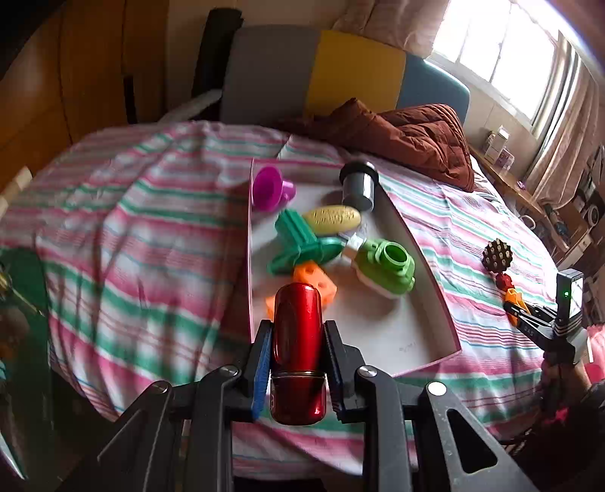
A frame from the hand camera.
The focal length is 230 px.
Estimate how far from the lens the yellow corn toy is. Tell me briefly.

246 millimetres from the camera.

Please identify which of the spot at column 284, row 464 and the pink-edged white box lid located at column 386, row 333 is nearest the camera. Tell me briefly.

The spot at column 284, row 464.

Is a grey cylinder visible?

Yes.

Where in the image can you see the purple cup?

column 269, row 188

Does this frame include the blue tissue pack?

No.

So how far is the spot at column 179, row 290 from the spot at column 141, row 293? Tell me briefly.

Roughly 43 millimetres.

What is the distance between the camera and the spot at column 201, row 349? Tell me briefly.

165 millimetres.

